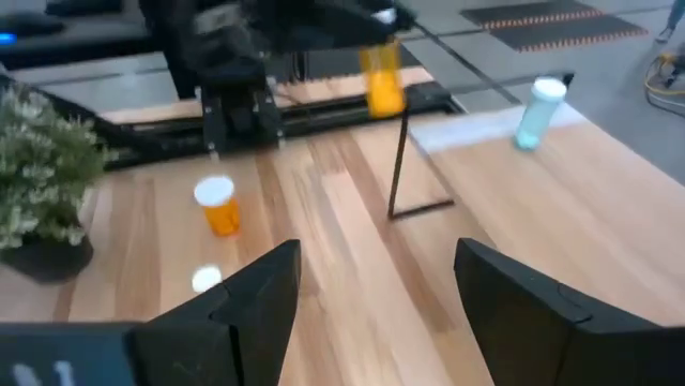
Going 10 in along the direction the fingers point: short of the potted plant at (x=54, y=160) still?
No.
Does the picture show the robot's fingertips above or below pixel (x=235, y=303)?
Above.
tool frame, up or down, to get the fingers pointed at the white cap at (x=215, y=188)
Down.
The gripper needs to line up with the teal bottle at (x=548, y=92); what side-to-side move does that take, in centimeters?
16.2 cm right.
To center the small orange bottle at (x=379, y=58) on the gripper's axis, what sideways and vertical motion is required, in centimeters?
0.9 cm right, then 6.0 cm up.
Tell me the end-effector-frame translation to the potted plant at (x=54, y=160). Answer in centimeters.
27.7 cm left, then 2.3 cm down, then 20.4 cm forward.
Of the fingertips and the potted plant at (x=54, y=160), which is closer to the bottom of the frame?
The fingertips.
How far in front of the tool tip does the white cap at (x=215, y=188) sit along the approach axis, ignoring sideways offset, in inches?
11.4 in.
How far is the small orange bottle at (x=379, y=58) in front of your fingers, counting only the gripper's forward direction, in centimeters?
14.0 cm.
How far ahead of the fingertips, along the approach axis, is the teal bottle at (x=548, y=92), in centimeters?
21.4 cm.
